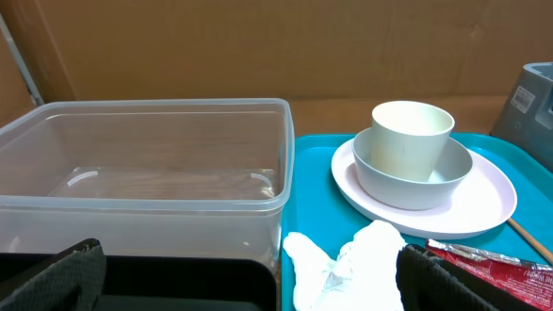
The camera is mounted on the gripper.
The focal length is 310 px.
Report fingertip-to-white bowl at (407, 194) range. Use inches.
10.1
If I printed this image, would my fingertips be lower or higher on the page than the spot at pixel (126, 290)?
higher
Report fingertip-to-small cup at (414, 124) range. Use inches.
11.4
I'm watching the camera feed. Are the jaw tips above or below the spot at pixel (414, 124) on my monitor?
below
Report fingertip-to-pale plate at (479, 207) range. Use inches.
12.2
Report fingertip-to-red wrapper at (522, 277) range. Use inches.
9.6
